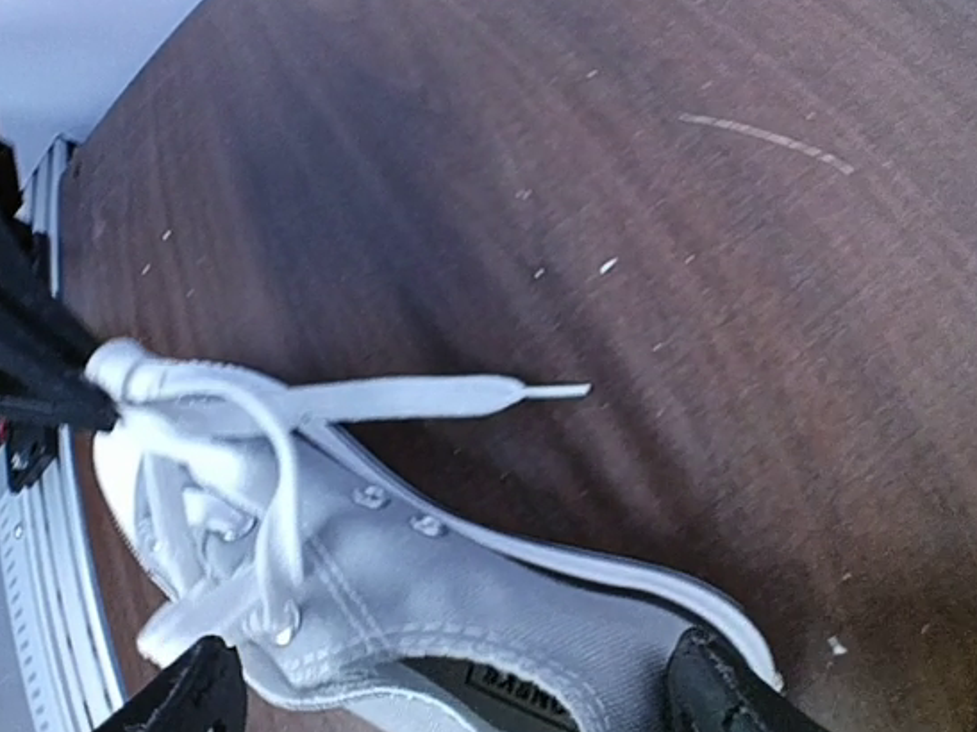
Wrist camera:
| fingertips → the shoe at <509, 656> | 1.0 cm. |
